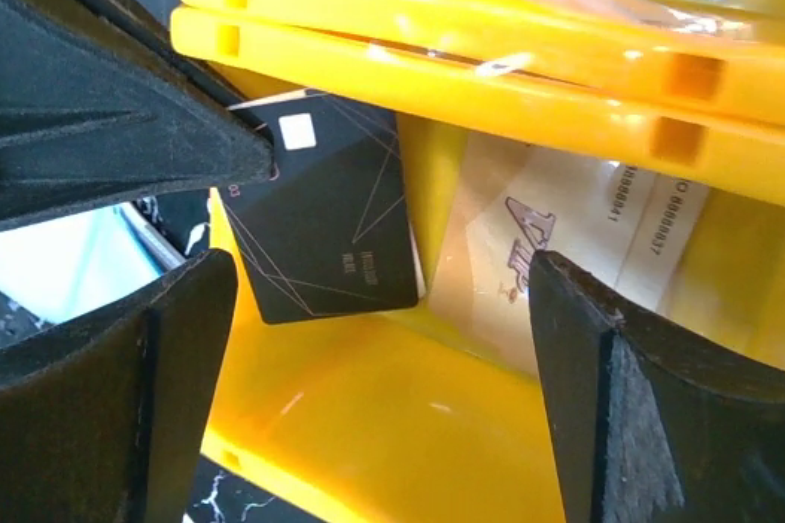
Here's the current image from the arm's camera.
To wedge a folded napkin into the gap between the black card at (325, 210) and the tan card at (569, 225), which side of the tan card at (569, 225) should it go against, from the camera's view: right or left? left
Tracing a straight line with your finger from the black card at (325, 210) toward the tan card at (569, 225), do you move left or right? right
